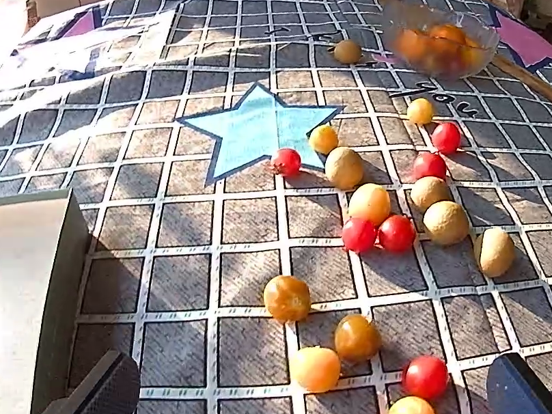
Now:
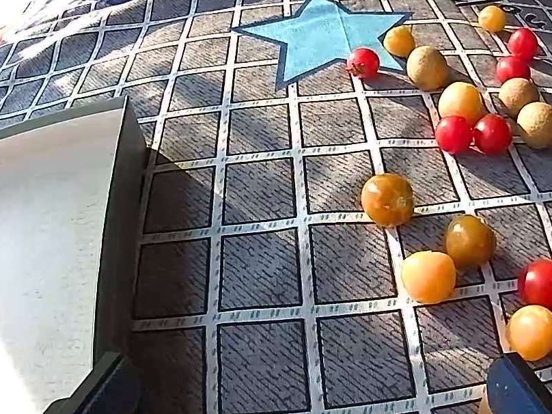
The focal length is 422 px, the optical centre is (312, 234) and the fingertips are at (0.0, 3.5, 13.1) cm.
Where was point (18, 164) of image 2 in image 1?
out of view
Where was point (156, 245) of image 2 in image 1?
[90, 325]
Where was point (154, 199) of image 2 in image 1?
[91, 283]
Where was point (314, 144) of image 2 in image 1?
[232, 241]
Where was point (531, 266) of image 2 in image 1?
[415, 361]
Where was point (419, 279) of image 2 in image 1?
[306, 372]
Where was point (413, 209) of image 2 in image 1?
[311, 307]
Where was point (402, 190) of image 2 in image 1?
[299, 291]
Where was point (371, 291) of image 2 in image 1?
[267, 378]
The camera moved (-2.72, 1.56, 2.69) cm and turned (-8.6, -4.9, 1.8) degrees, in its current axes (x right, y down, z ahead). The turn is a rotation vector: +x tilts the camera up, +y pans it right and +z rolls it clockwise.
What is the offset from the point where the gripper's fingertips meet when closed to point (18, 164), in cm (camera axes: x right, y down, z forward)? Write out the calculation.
In image 1: out of view, so can't triangulate
Depth by eye ≈ 20.3 cm
Right of the camera ≈ -17.4 cm
Down from the camera ≈ -4.1 cm
From the fingertips = (right, down, depth) − fingertips = (-17.4, -4.1, 20.3) − (0.0, 3.5, 13.1) = (-17.4, -7.6, 7.2) cm
Between the fingers? no
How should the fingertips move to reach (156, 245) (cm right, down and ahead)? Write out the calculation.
In image 1: (90, 325)
Lens distortion: too large to triangulate
Depth by eye ≈ 18.6 cm
Right of the camera ≈ -7.2 cm
Down from the camera ≈ 0.5 cm
From the fingertips = (right, down, depth) − fingertips = (-7.2, 0.5, 18.6) − (0.0, 3.5, 13.1) = (-7.2, -3.0, 5.5) cm
Between the fingers? no
